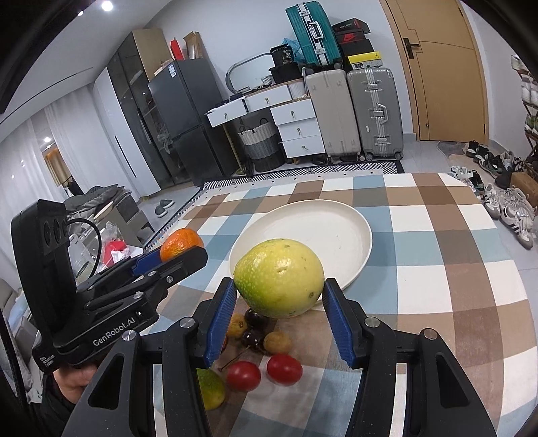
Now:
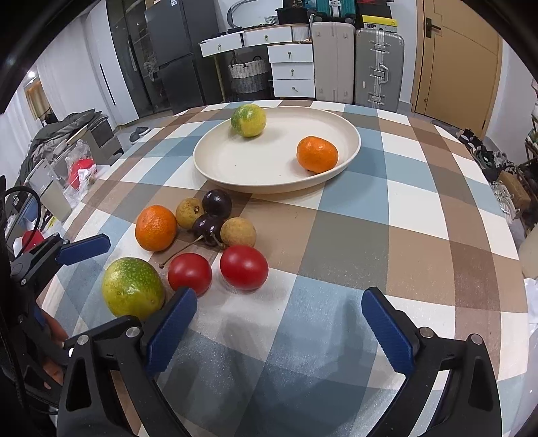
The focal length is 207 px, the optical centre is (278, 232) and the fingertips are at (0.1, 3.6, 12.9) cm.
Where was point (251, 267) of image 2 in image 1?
[289, 370]
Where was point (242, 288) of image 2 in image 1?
[283, 382]
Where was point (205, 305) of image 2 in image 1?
[257, 394]
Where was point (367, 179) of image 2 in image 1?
[379, 272]
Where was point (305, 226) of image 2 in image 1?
[329, 329]
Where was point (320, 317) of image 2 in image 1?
[343, 397]
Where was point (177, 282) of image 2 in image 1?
[236, 383]
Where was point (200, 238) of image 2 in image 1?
[248, 347]
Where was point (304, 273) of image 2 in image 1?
[330, 367]
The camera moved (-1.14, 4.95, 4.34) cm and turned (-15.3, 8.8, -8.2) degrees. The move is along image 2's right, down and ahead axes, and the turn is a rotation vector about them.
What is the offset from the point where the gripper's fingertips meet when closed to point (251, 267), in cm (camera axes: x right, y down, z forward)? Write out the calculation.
In image 1: (289, 370)
Lens distortion: too large to triangulate
Depth ≈ 11.6 cm
Right of the camera = (x - centre x) · depth / focal length = (251 - 278) · 11.6 / 207 = -1.5 cm
Down from the camera = (y - centre y) · depth / focal length = (267 - 232) · 11.6 / 207 = 2.0 cm
From the fingertips = (right, down, depth) - fingertips = (-1.5, 2.0, 11.6) - (0.1, 3.6, 12.9) = (-1.6, -1.6, -1.3) cm
Would the fingertips close on that exact spot? no
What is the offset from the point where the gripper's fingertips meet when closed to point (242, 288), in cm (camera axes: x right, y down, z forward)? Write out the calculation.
In image 1: (283, 382)
Lens distortion: too large to triangulate
Depth ≈ 11.9 cm
Right of the camera ≈ -2.2 cm
Down from the camera ≈ 3.3 cm
From the fingertips = (right, down, depth) - fingertips = (-2.2, 3.3, 11.9) - (0.1, 3.6, 12.9) = (-2.3, -0.3, -1.0) cm
Would the fingertips close on that exact spot? maybe
